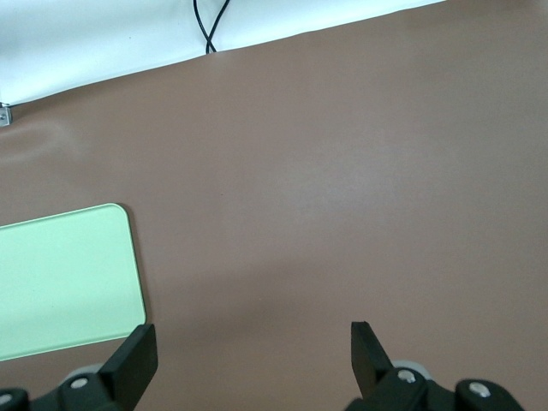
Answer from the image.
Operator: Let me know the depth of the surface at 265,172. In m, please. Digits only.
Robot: 0.651
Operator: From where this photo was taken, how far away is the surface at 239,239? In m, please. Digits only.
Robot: 0.651
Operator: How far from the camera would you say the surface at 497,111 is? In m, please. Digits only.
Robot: 0.622
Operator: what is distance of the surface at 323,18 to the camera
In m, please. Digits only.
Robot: 0.653
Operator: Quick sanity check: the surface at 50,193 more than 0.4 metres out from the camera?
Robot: yes
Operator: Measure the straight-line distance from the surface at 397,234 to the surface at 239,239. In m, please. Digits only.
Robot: 0.304
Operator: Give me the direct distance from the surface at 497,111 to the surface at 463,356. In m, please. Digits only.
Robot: 0.466
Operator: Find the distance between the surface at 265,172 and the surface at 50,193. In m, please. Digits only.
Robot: 0.450
